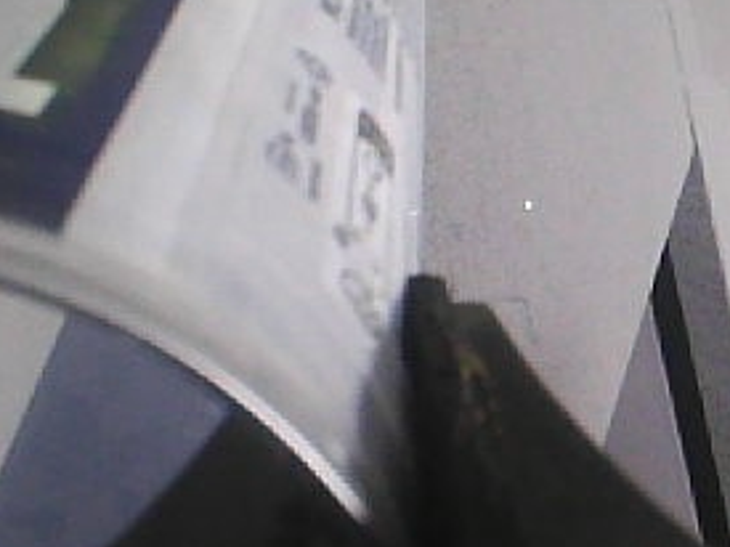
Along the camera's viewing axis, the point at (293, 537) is 7.8 cm out.
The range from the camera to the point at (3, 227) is 8.4 cm.
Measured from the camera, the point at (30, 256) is 8.3 cm away.
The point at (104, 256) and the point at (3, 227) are 0.7 cm apart.
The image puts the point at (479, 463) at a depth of 8.5 cm.
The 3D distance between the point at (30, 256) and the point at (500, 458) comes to 3.3 cm.
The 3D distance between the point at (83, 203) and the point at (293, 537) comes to 2.7 cm.
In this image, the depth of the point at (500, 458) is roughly 8.6 cm.
